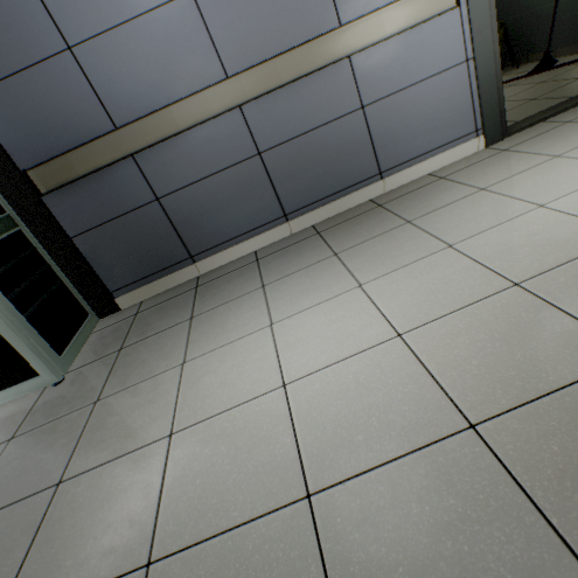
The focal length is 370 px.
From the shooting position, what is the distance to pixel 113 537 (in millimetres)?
1169

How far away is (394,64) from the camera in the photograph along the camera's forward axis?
268 cm

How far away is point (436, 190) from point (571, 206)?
949mm

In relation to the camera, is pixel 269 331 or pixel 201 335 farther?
pixel 201 335

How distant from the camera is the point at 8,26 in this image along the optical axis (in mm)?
2316

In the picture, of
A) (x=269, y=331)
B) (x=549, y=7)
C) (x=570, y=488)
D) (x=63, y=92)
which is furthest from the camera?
(x=549, y=7)

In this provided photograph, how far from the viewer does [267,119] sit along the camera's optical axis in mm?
2705

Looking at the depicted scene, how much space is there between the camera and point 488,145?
2.98 meters

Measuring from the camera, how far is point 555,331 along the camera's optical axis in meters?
1.18

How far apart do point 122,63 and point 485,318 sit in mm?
2578

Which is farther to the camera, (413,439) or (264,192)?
(264,192)

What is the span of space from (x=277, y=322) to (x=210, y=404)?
550mm

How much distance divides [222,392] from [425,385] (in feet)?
2.78

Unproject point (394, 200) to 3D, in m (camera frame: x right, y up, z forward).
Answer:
(0.78, 0.65, 2.79)

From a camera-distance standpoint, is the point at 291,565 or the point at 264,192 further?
the point at 264,192

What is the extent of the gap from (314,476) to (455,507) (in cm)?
39

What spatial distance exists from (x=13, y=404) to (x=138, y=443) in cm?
135

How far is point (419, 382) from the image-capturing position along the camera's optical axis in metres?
1.22

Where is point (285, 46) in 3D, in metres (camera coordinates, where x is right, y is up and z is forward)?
(-0.02, 1.58, 2.55)

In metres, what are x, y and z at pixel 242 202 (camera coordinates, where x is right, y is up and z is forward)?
(-0.35, 0.65, 2.90)

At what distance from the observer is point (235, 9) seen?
2.44 meters

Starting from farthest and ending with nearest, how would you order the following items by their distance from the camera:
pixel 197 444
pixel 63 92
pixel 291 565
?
pixel 63 92 → pixel 197 444 → pixel 291 565

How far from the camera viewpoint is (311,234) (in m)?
2.86
